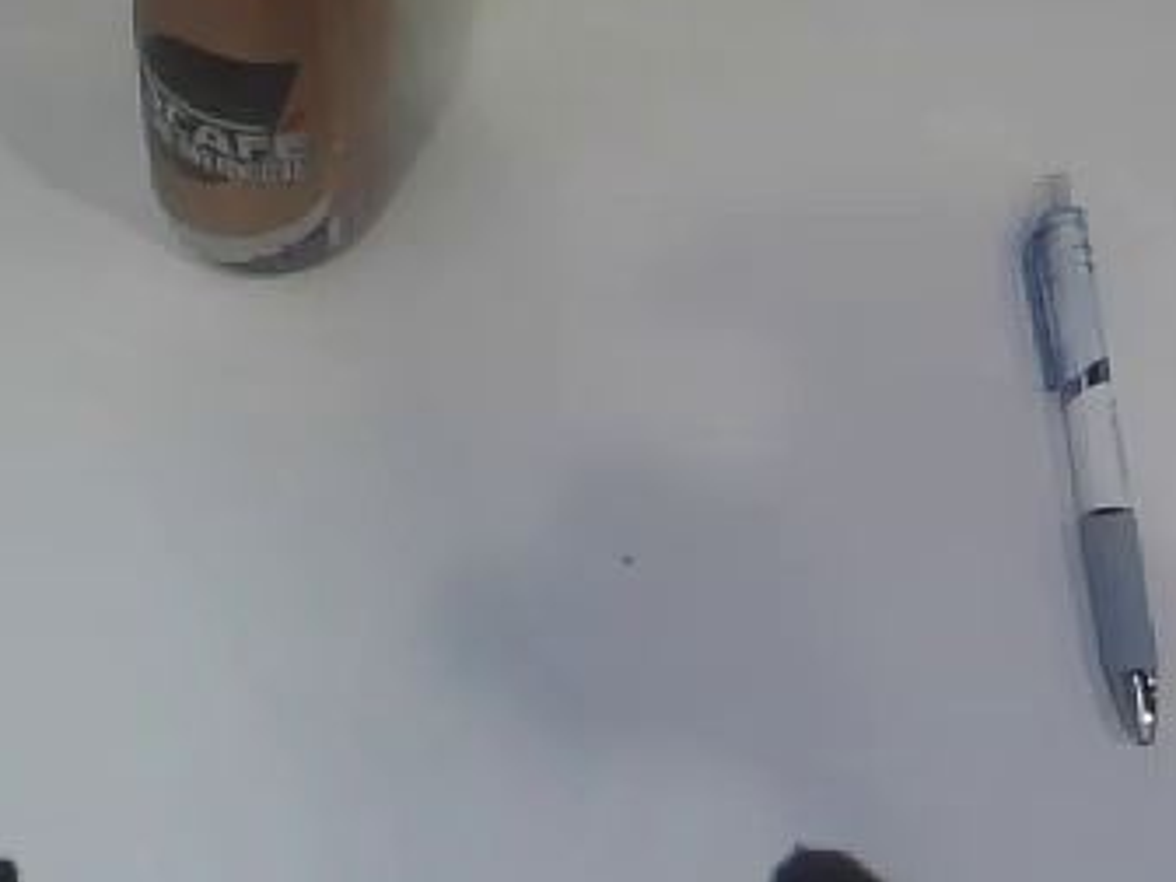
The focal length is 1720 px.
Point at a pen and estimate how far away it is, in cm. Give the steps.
Location: (1055, 250)
Edges: (1046, 192), (1137, 741)
Size in the image = sqrt((1137 - 1046)^2 + (741 - 192)^2) = 556 px
Physical size: about 14.5 cm
Depth = focal length * physical size / size in the image = 1720 * 14.5 / 556 = 44.9 cm
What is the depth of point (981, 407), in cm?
42.8
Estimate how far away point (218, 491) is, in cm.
41.0
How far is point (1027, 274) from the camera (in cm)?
44.3
